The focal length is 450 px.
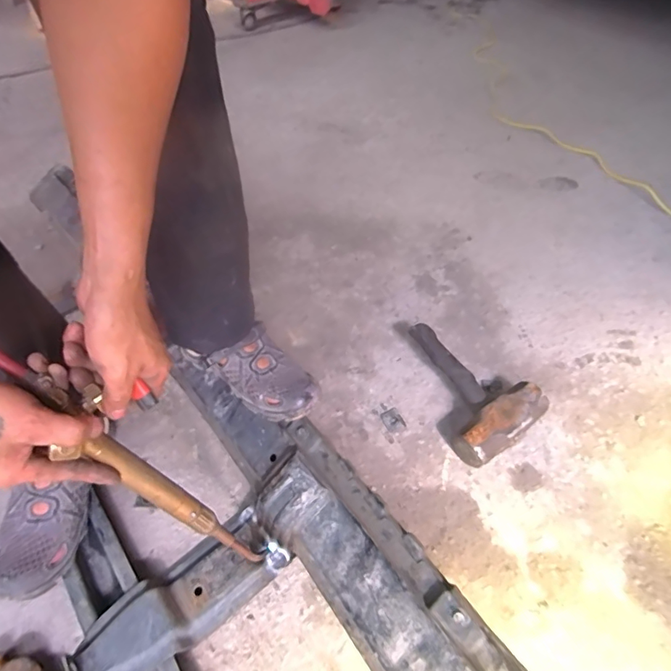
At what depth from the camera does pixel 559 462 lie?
678 millimetres

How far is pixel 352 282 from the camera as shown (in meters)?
0.951

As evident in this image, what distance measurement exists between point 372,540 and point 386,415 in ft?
0.792

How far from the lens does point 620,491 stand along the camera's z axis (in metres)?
0.647

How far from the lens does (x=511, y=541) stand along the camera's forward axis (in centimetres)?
60.6

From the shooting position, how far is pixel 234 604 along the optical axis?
1.816 feet

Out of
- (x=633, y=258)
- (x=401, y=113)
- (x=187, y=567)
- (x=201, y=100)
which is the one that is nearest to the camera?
(x=201, y=100)

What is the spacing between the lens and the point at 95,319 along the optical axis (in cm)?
34.2

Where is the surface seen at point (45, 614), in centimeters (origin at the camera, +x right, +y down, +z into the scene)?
(-36.2, 34.8, 55.7)

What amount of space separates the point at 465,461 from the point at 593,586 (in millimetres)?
212

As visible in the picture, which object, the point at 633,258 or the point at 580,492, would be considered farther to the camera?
the point at 633,258

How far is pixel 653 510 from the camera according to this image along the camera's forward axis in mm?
627

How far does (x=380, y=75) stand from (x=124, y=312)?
5.520 feet

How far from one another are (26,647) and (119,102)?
0.622 metres

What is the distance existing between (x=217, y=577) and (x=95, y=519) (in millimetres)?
184

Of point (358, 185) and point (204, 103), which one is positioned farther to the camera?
point (358, 185)

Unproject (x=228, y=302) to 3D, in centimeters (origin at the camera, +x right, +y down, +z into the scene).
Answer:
(-13.7, -4.2, 57.4)

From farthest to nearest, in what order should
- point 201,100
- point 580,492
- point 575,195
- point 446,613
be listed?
point 575,195, point 580,492, point 446,613, point 201,100

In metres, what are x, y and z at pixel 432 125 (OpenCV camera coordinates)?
(0.298, -0.644, 1.370)

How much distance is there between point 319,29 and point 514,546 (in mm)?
2108

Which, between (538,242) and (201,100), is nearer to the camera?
(201,100)

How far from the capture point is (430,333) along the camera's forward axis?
77.5cm

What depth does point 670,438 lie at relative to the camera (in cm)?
69.0
